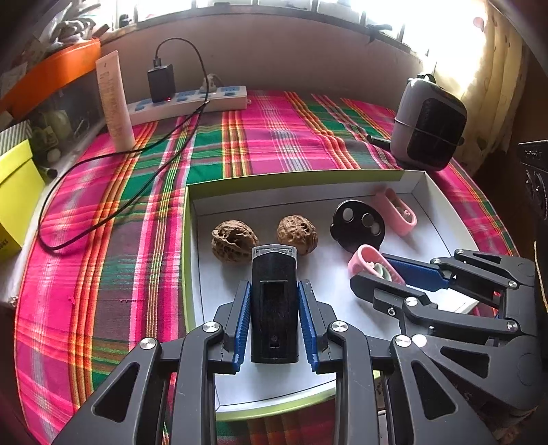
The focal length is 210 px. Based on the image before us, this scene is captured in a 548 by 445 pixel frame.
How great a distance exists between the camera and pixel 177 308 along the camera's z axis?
4.87 inches

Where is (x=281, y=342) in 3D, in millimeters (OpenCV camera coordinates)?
(4, 56, 97)

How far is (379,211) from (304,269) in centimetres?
10.1

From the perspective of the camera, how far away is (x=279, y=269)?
0.116 metres

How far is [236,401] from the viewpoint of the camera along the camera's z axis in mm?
93

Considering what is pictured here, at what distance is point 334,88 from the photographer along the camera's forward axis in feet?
1.460

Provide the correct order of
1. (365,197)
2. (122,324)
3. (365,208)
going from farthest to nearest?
1. (365,197)
2. (365,208)
3. (122,324)

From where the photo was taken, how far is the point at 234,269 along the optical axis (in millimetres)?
143

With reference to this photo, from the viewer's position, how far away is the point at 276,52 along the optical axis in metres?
0.356

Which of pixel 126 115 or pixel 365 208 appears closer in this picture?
pixel 365 208

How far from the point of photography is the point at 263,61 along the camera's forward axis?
37.1 cm

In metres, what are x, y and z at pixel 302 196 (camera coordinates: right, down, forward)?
(0.025, -0.031, 0.178)

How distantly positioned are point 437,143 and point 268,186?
257 mm

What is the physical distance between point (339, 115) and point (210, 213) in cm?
31.5

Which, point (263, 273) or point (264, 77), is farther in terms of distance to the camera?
point (264, 77)

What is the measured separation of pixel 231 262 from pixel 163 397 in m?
0.092

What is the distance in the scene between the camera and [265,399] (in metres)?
0.096

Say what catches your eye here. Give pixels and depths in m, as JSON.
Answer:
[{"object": "black lighter-like block", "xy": [274, 301], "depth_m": 0.106}, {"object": "power strip", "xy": [188, 103], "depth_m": 0.279}, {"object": "green-rimmed box lid", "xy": [187, 240], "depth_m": 0.121}, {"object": "grey heater", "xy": [428, 127], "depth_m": 0.197}, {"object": "plaid cloth", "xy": [281, 137], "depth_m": 0.251}]
